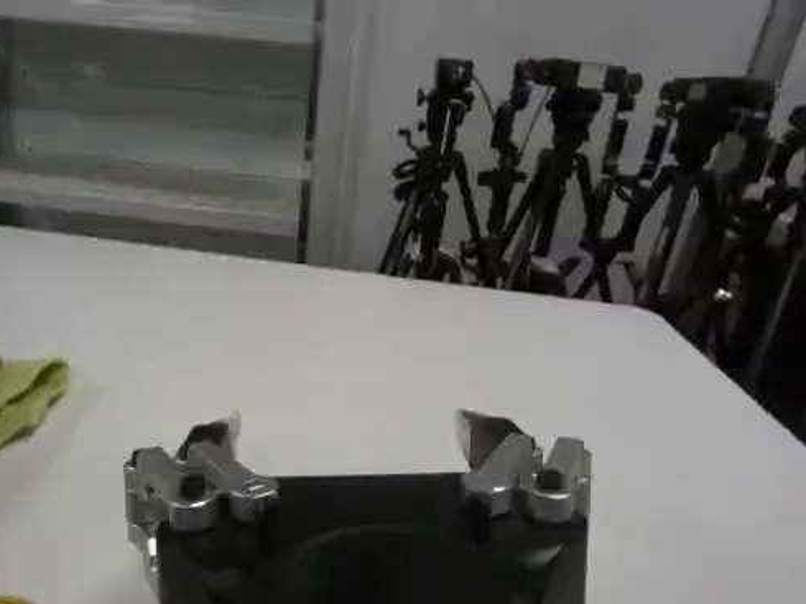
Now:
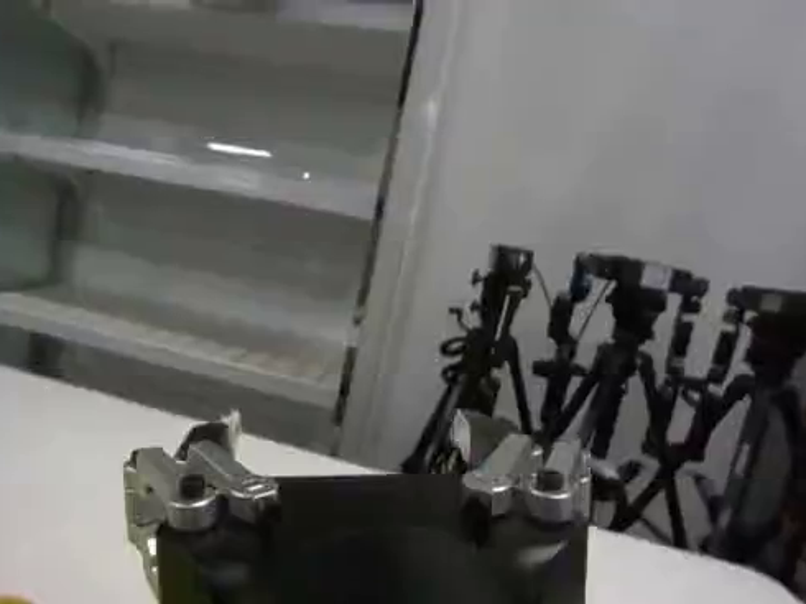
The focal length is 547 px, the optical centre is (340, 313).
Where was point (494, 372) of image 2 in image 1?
[443, 186]
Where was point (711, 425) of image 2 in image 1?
[640, 217]
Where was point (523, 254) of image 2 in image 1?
[462, 64]
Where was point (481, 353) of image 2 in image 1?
[430, 170]
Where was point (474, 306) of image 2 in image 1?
[421, 126]
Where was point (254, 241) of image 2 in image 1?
[195, 83]
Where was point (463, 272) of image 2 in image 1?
[410, 94]
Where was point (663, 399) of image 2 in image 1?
[599, 198]
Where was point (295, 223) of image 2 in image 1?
[234, 59]
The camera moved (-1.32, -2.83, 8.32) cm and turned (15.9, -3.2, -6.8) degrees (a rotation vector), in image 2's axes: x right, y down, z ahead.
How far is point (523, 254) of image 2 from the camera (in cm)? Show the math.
Same point in image 1: (462, 64)
Lens distortion: small
With the camera's turn undone = (462, 64) rotated by (-15.9, 3.2, 6.8) degrees = (502, 244)
Parallax in x = 502 - 523 = -21 px
Pixels from centre = 502 - 340 = 162 px
Depth = (focal length · move right - pixels from centre · move ahead) / parallax = (547 · (-1.32) - 162 · 8.32) / (-21) = (-722.04 - 1347.84) / (-21) = -2069.88 / (-21) = 98.6 cm
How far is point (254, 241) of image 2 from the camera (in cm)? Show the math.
Same point in image 1: (195, 83)
Lens distortion: small
With the camera's turn undone = (195, 83) rotated by (-15.9, 3.2, 6.8) degrees = (254, 236)
Parallax in y = 236 - 241 = -5 px, too small to triangulate
Estimated depth ≈ 141.9 cm
